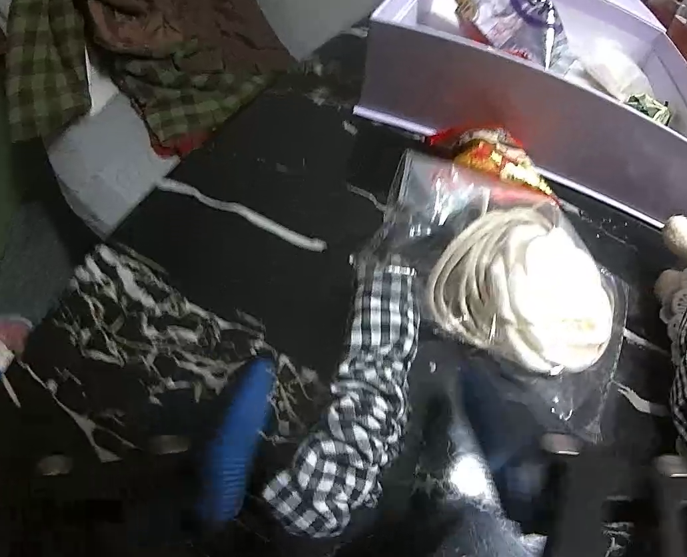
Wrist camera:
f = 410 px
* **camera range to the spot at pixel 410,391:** 5.4 inches.
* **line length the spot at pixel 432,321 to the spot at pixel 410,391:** 1.0 inches.
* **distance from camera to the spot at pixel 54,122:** 17.1 inches.
